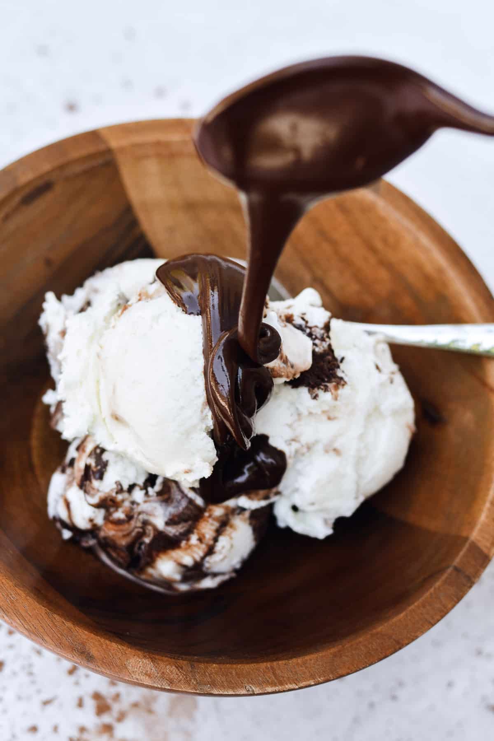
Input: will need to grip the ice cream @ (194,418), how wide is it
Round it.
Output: 9 centimeters
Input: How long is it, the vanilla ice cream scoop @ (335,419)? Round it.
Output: 6 centimeters
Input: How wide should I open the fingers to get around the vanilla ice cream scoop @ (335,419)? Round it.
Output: 4 centimeters
